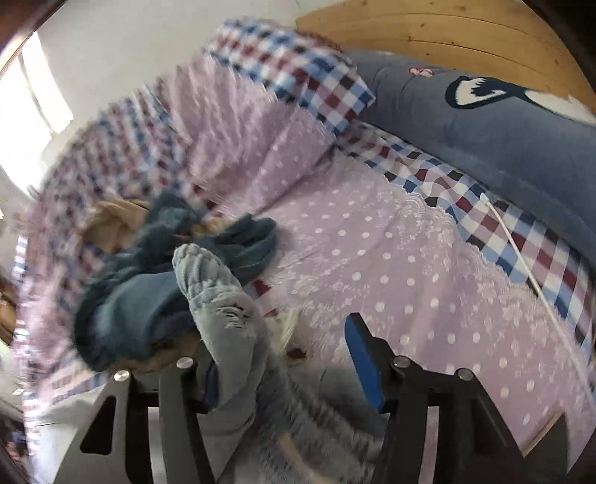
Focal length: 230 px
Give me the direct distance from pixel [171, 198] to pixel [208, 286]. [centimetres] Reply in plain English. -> Estimated: 34.2 centimetres.
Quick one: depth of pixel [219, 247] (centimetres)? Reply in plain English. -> Roughly 26.6 centimetres.
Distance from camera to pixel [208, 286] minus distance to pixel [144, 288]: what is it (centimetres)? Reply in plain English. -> Around -9.7 centimetres, I think.
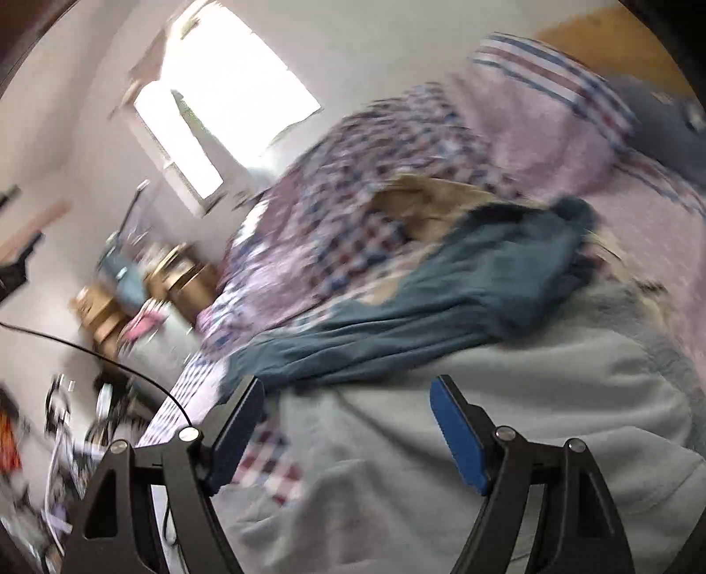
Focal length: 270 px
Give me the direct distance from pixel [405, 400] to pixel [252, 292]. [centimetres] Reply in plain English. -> Estimated: 61.6 centimetres.
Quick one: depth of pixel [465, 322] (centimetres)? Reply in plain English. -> Roughly 23.9 centimetres.
